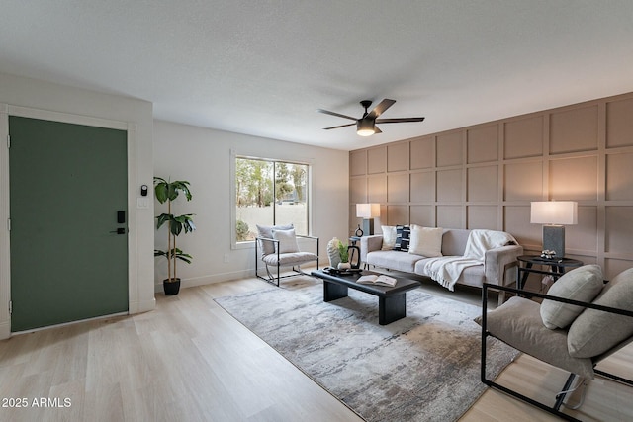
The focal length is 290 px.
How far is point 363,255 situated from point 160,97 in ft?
12.2

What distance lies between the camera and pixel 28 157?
9.14 feet

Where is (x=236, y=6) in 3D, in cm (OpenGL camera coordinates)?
(-49, 125, -179)

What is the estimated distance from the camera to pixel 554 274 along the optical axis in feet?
8.94

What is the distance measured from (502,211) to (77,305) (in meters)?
5.32

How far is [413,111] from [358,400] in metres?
3.26

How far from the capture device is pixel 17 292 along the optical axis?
2.77 meters

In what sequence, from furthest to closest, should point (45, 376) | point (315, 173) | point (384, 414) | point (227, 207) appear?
1. point (315, 173)
2. point (227, 207)
3. point (45, 376)
4. point (384, 414)

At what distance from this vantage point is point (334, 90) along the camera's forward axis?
3.08m

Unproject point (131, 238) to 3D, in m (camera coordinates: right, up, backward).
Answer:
(-2.10, -0.31, -3.31)

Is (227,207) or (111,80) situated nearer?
(111,80)

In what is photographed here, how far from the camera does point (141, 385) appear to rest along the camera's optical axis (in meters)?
2.00

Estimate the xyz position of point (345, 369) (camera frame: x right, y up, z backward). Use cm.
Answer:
(22, -119, -220)

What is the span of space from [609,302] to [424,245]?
2880 mm

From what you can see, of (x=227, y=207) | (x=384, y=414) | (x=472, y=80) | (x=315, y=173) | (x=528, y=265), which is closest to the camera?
(x=384, y=414)

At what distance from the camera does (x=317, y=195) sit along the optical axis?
237 inches

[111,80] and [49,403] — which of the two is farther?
[111,80]

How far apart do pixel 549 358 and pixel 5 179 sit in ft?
14.7

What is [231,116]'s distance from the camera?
13.0 ft

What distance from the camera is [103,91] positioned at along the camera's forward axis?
10.2 feet

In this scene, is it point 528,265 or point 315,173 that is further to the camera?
point 315,173

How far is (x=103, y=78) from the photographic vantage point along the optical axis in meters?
2.79

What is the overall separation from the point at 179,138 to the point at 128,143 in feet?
3.60
